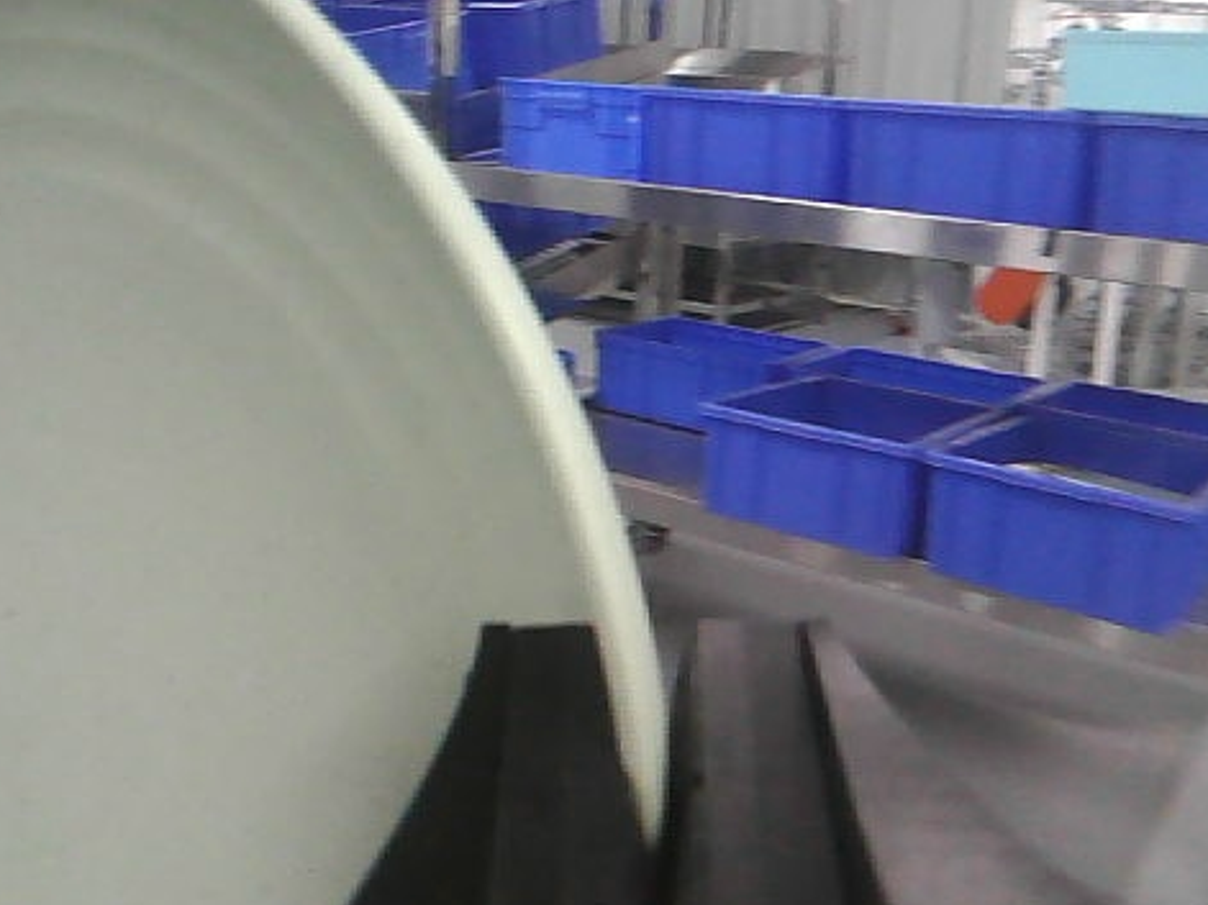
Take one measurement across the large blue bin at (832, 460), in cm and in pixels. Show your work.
Physical size ≈ 35.0 cm
Edges: (709, 436), (925, 479)
Apparent size = √((925 - 709)² + (479 - 436)²) = 220 px
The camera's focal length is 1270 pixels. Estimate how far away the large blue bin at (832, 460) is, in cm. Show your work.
Distance = focal length × physical size / apparent size = 1270 × 35.0 / 220 = 202.0 cm
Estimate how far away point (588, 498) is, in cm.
10.3
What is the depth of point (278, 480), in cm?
13.9
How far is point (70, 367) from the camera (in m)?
0.154
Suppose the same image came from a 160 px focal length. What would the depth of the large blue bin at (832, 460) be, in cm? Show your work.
Distance = focal length × physical size / apparent size = 160 × 35.0 / 220 = 25.5 cm
